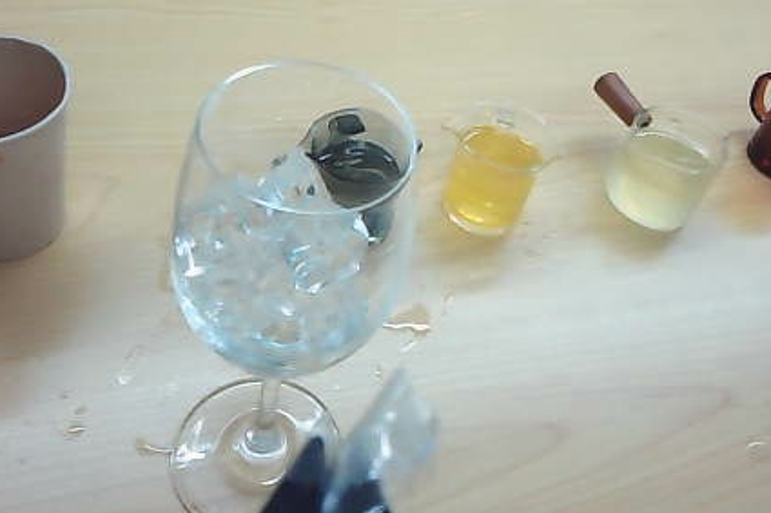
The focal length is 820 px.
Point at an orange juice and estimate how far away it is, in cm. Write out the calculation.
Position in the image: (496, 162)
Edge pixels: (465, 229), (511, 130)
Apparent size = √((511 - 465)² + (229 - 130)²) = 109 px
Actual size ≈ 6.5 cm
Depth = focal length × actual size / apparent size = 820 × 6.5 / 109 = 48.9 cm
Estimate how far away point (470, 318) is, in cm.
44.8
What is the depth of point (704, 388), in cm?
44.4
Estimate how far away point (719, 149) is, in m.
0.59
